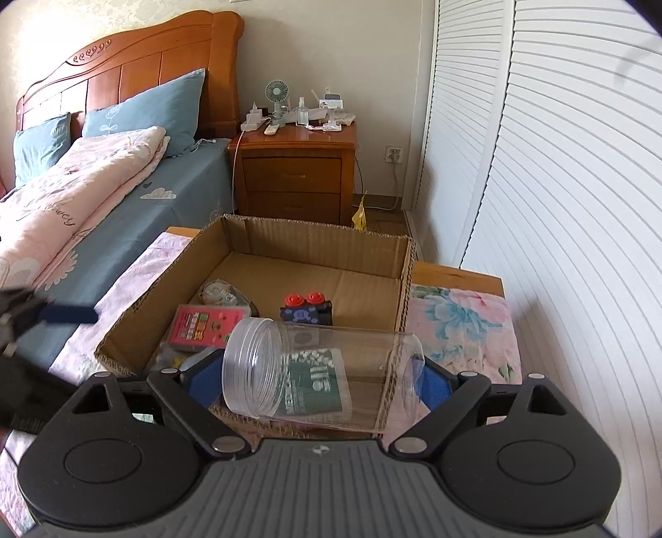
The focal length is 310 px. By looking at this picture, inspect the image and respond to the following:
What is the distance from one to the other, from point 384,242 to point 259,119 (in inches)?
41.89

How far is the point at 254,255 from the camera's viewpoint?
42.1 centimetres

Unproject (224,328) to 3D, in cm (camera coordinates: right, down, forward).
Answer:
(-10.0, 4.5, 30.4)

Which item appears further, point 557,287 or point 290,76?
point 290,76

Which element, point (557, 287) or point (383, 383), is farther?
point (557, 287)

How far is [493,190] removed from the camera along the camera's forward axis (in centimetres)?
58.3

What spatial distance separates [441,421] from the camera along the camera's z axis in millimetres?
63

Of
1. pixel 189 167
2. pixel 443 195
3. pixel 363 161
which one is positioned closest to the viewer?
pixel 189 167

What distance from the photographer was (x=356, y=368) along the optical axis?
4.46 inches

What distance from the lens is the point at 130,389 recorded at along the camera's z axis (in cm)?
7.5

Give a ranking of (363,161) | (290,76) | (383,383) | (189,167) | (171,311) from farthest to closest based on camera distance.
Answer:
1. (363,161)
2. (290,76)
3. (189,167)
4. (171,311)
5. (383,383)

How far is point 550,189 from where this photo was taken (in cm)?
37.1

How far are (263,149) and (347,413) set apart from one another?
3.608 feet

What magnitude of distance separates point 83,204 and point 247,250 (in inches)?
25.00

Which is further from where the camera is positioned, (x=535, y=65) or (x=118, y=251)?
(x=118, y=251)

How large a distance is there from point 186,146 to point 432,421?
1252 mm

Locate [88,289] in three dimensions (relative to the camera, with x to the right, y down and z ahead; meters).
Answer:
(-0.496, 0.011, 0.518)

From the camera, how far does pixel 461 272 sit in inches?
16.13

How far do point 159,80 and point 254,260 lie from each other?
124.8 centimetres

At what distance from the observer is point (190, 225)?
2.914 ft

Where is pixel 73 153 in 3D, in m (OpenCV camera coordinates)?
(-1.015, -0.536, 0.866)

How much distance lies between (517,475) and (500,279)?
427 millimetres

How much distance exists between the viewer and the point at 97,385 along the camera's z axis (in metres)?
0.070
